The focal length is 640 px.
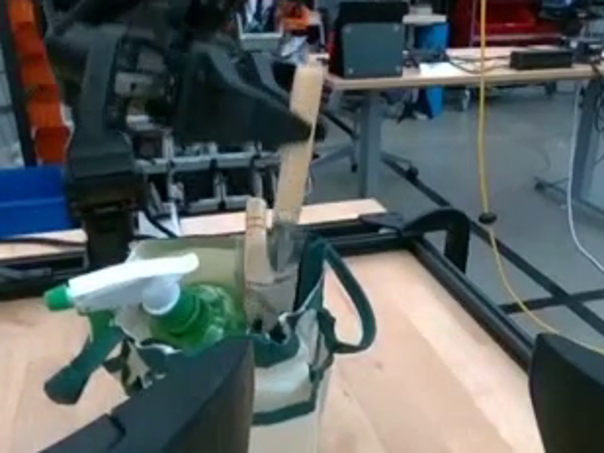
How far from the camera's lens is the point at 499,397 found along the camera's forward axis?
0.539m

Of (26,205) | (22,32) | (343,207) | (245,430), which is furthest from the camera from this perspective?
(22,32)

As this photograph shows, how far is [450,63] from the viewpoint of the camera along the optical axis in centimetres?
262.2

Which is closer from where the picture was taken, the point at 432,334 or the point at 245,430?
the point at 245,430

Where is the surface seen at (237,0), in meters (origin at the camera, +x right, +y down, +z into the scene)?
(-0.042, -0.147, 0.419)

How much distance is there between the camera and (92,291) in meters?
0.392

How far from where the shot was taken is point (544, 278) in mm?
2559

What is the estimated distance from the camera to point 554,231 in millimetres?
2991

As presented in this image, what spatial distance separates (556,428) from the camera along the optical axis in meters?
0.092

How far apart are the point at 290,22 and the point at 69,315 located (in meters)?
1.842

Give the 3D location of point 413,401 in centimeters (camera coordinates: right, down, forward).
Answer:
(9.7, 15.1, 53.6)

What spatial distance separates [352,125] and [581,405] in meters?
4.057

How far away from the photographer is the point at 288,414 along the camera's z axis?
374 mm

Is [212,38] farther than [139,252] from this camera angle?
No

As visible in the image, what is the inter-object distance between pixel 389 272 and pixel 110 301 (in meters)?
0.420

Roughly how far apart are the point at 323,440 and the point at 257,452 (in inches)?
5.08

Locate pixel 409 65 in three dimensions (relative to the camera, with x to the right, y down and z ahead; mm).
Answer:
(435, -648, 2550)

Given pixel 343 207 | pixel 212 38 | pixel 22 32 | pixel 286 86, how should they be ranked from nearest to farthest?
pixel 212 38 < pixel 286 86 < pixel 343 207 < pixel 22 32

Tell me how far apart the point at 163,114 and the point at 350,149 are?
3480 millimetres

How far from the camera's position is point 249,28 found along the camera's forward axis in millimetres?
2250

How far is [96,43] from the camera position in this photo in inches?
13.25

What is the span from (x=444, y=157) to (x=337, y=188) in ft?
3.439

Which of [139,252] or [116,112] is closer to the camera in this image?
[116,112]
